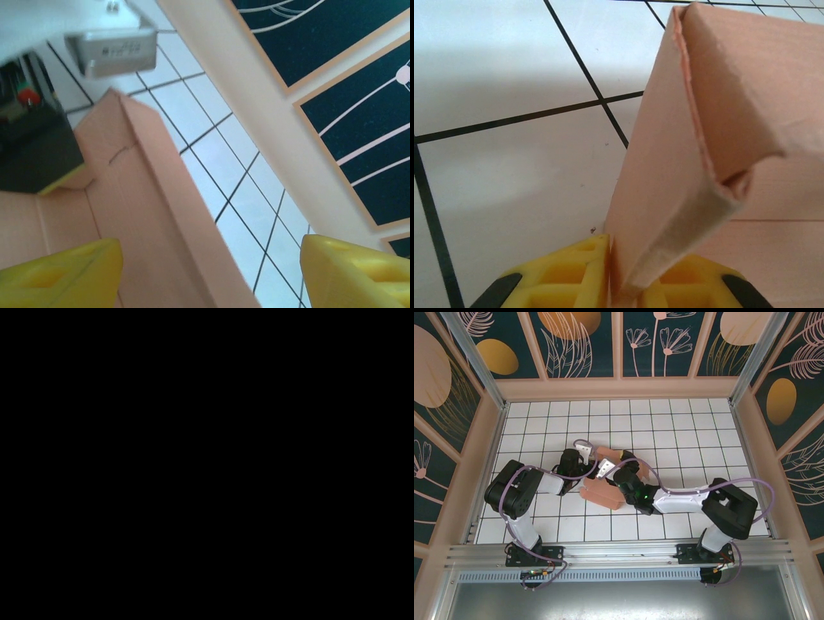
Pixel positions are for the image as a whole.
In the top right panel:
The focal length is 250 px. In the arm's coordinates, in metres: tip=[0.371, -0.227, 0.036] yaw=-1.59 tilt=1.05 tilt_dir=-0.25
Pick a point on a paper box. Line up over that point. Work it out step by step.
Paper box: pixel (734, 96)
Spot straight below the gripper: (598, 259)
Error right in the image ≈ -0.010 m, after correcting for the viewing angle (in raw pixels, the point is right of the landing spot)
Error up in the image ≈ 0.010 m
Image right, in the arm's axes = (cos(yaw), sin(yaw)) = (cos(-1.59), sin(-1.59)) = (-0.019, -1.000)
Image up, in the arm's axes = (-sin(yaw), cos(yaw)) = (1.000, -0.019)
Move = error right × image right + error up × image up = -0.010 × (-0.019, -1.000) + 0.010 × (1.000, -0.019) = (0.010, 0.010) m
Goal = tip + move = (0.371, -0.227) + (0.010, 0.010) = (0.381, -0.217) m
Length of the move = √(0.010² + 0.010²) = 0.014 m
Already lined up (within 0.02 m)? 0.014 < 0.02, so yes
